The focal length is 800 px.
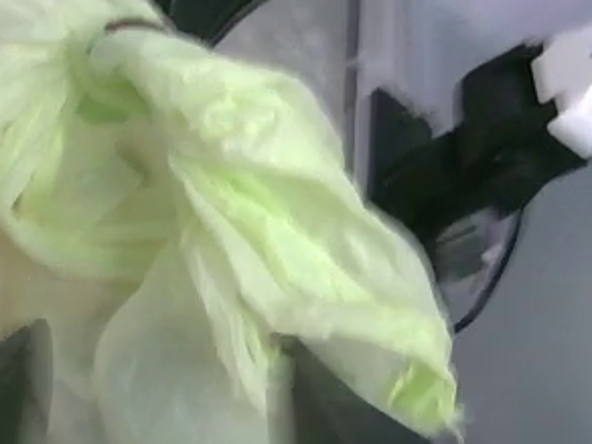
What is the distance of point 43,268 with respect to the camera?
22.5cm

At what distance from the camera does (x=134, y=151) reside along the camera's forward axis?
22.4cm

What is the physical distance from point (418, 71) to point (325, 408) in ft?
2.15

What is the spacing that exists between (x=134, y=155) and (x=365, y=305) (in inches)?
3.19

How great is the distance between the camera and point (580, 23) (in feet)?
2.80

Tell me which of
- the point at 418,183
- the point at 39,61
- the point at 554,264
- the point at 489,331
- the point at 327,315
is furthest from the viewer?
the point at 554,264

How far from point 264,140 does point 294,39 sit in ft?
1.50

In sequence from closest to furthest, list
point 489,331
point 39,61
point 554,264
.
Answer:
point 39,61
point 489,331
point 554,264

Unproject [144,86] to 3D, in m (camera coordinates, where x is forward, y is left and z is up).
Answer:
(0.193, 0.037, 0.033)

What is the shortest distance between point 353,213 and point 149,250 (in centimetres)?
6.7

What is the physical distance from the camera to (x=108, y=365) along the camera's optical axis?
0.729 feet

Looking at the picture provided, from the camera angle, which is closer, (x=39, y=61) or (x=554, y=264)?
(x=39, y=61)

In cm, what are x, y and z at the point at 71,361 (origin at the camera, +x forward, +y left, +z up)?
(23.6, 6.9, -4.3)

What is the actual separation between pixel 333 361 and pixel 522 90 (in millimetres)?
372

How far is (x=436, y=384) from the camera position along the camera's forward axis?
0.656ft

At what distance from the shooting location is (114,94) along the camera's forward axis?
21.1 centimetres

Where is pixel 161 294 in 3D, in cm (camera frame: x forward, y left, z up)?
(22.1, 3.8, -2.1)

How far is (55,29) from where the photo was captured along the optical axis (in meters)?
0.21

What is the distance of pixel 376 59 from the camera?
0.69 m

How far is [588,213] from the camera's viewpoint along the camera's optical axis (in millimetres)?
856

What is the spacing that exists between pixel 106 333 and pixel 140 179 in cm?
4.6

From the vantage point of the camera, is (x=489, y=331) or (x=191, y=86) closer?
(x=191, y=86)

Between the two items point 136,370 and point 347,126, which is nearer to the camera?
point 136,370
